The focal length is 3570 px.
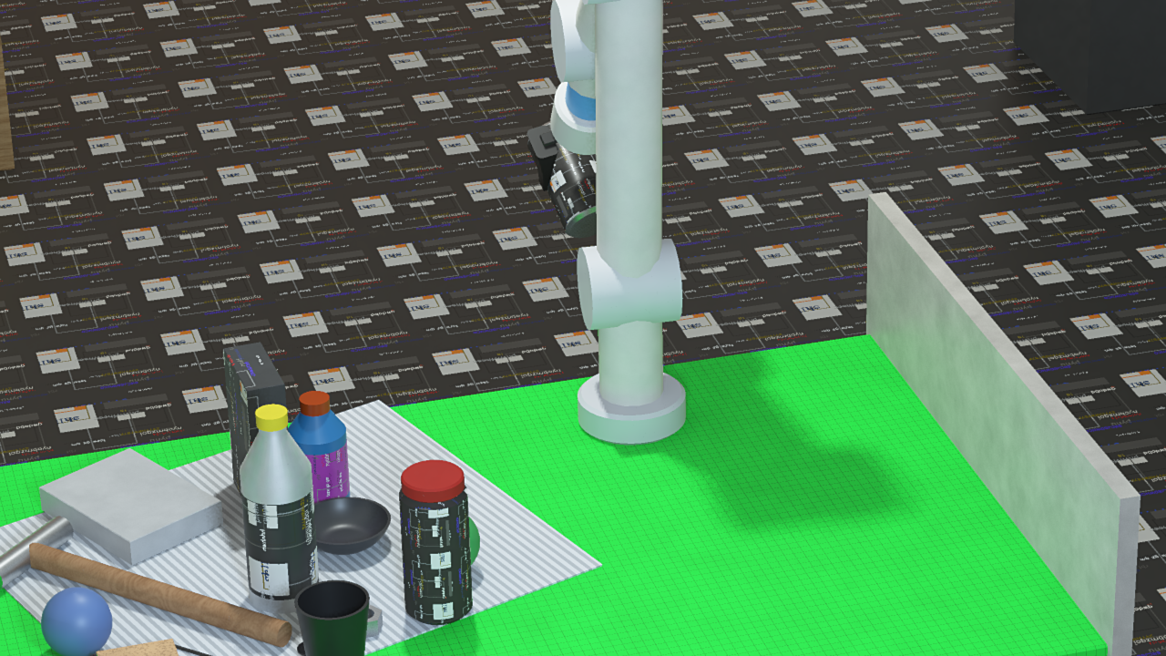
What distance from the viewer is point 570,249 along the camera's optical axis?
5685 millimetres

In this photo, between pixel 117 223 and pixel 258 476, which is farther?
pixel 117 223

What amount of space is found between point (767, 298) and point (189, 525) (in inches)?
82.88

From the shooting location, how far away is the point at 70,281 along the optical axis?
5.63m

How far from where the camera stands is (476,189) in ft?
19.32

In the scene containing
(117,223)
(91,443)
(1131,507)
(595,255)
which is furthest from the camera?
(117,223)

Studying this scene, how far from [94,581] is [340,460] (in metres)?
0.28

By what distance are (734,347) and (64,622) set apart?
7.188 feet

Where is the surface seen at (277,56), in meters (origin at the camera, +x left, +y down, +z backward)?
(0.549, -0.489, -6.411)

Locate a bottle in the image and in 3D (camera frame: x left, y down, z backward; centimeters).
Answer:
(278, 515), at (28.7, 17.7, -336.6)

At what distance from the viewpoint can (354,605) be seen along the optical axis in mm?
3311

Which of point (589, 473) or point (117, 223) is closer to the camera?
point (589, 473)

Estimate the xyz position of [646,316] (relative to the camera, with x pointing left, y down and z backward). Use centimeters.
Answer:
(-6.5, -1.2, -364.6)

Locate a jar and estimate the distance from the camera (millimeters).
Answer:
[435, 542], 3342 millimeters

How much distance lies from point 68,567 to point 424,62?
9.837 ft

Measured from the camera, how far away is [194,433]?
5.18 meters

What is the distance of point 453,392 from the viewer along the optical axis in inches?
207.44

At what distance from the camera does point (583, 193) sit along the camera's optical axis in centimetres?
390.6

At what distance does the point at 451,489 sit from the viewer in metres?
3.33
